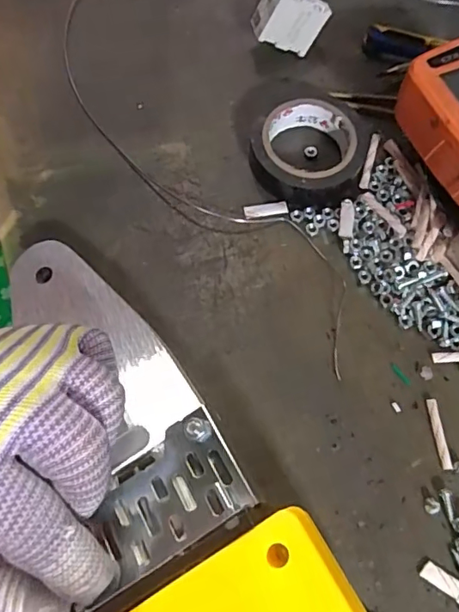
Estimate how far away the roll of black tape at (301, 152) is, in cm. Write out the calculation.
Opposite edges: (249, 151), (367, 151)
Physical size ≈ 6.5 cm
Size in the image = 367 − 249 = 118 px
Focal length ≈ 520 px
Depth = focal length × physical size ÷ size in the image = 520 × 6.5 ÷ 118 = 28.6 cm
